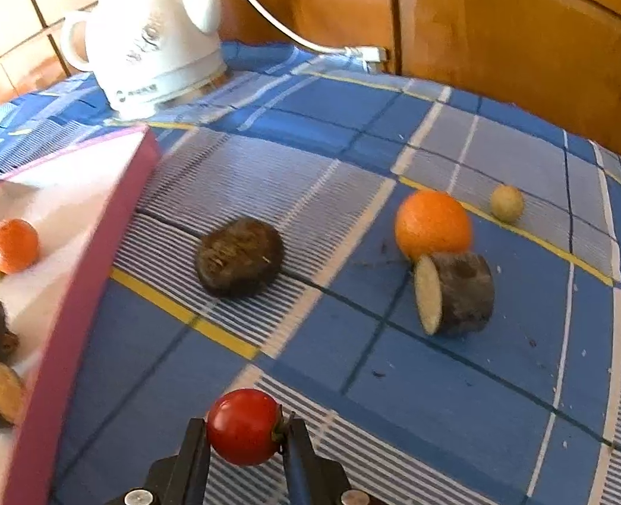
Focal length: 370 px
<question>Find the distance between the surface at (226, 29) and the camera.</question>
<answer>approximately 47.1 cm</answer>
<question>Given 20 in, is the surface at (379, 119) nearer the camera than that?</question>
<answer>yes</answer>
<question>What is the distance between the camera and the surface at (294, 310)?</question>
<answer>approximately 17.1 cm</answer>
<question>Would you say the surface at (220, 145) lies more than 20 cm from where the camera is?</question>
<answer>yes</answer>
